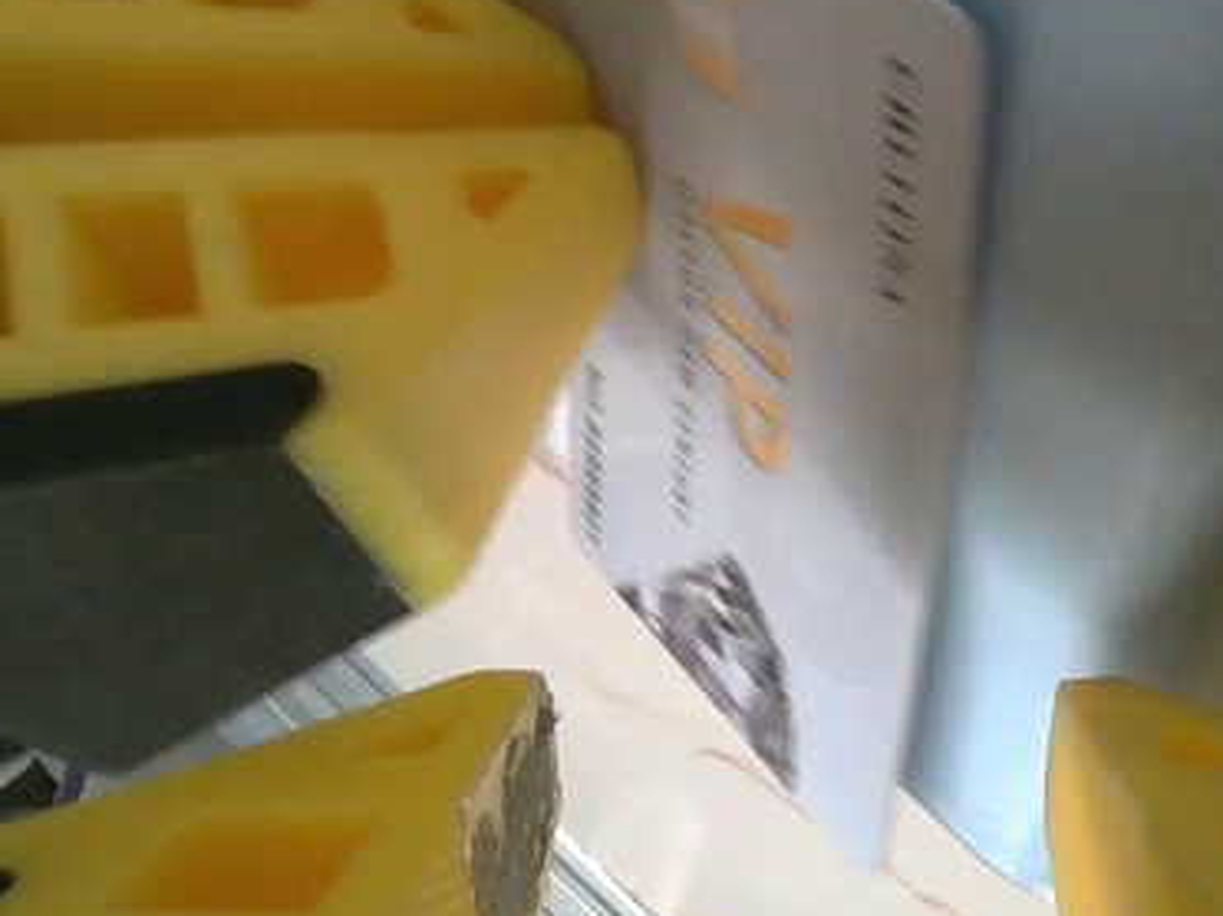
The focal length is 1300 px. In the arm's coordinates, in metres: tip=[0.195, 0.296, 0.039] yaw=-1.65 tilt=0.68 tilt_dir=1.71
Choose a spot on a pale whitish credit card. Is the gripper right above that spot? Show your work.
Pale whitish credit card: at (773, 377)
Where the gripper would land: (938, 588)
Error right in the picture ≈ -0.019 m
Error up in the picture ≈ 0.012 m
Picture right, in the arm's axes = (cos(yaw), sin(yaw)) = (cos(-1.65), sin(-1.65)) = (-0.079, -0.997)
Picture up, in the arm's axes = (-sin(yaw), cos(yaw)) = (0.997, -0.079)
Move = error right × picture right + error up × picture up = -0.019 × (-0.079, -0.997) + 0.012 × (0.997, -0.079) = (0.013, 0.018) m
Goal = tip + move = (0.195, 0.296) + (0.013, 0.018) = (0.208, 0.314) m
Distance to move = √(0.013² + 0.018²) = 0.022 m
Lined up (within 0.02 m)? 0.022 ≥ 0.02, so no
